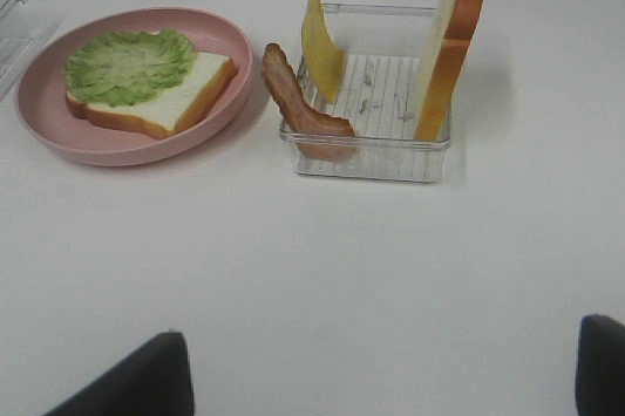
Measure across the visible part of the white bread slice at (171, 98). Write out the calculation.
Physical span ≈ 12.4 cm
Endpoints: (92, 122), (229, 81)
Span in the image = √((229 - 92)² + (122 - 81)²) = 143 px
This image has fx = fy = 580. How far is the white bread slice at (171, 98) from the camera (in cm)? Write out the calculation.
Distance = focal length · physical span / span in the image = 580 · 12.4 / 143 = 50.3 cm
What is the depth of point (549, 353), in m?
0.38
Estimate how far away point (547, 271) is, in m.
0.42
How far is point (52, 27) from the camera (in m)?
0.63
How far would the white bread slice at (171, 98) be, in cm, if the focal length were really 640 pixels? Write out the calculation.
Distance = focal length · physical span / span in the image = 640 · 12.4 / 143 = 55.5 cm
